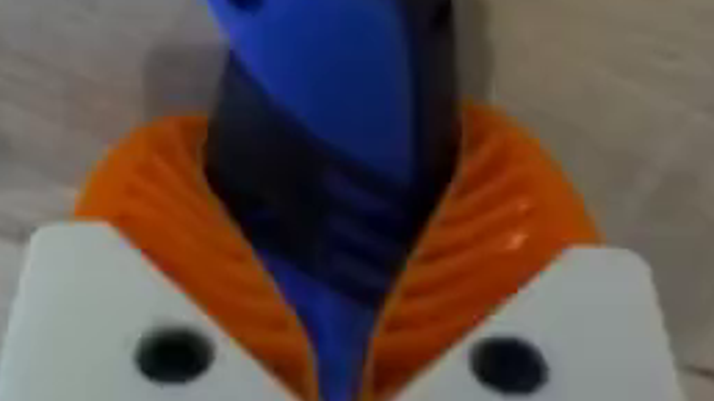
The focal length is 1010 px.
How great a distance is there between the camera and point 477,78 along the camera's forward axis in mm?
205

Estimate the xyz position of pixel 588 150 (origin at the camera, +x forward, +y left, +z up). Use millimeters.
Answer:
(217, -49, 11)

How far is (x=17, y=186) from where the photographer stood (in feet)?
0.691

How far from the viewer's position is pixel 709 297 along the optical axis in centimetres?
24.5

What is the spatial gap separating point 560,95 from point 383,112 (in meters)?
0.054

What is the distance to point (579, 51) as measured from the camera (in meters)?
0.203

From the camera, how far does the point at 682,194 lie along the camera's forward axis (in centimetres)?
22.6

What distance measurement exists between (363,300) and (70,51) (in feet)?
0.245

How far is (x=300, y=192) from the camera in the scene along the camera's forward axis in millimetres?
175

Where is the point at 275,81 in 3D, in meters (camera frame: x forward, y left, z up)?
(0.170, 0.014, 0.020)

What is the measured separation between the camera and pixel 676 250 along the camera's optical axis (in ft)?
0.772

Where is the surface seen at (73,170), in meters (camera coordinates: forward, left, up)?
(0.209, 0.059, 0.006)

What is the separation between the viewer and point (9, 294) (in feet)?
0.746

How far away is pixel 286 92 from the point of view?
17.0 centimetres
